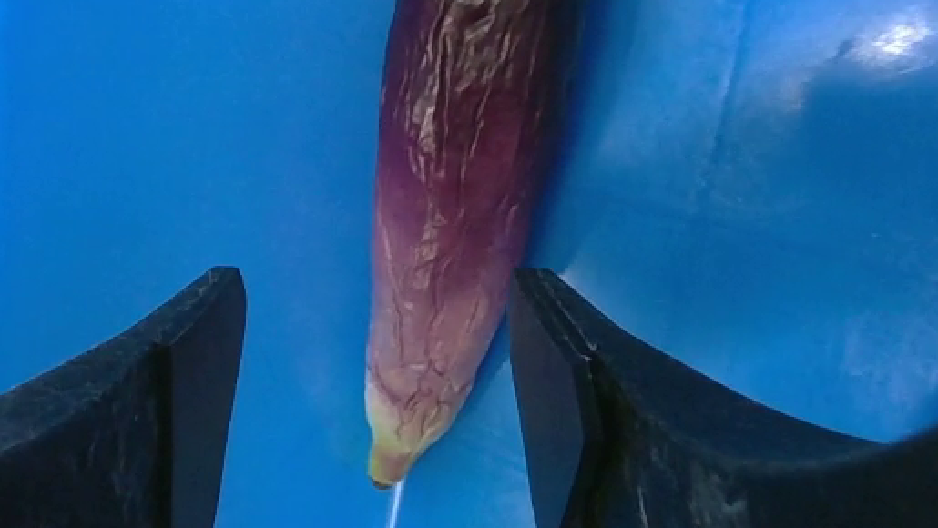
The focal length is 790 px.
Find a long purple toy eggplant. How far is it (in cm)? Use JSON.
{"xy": [474, 108], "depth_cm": 16.2}
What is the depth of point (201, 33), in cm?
14.1
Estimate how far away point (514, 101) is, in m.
0.16
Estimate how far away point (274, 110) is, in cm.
16.0
